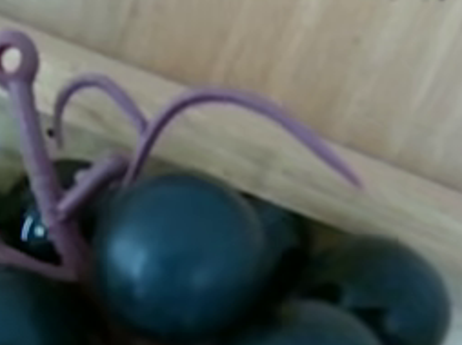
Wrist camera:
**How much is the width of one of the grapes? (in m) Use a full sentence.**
From the image, the width of one of the grapes is estimated at 0.019 m.

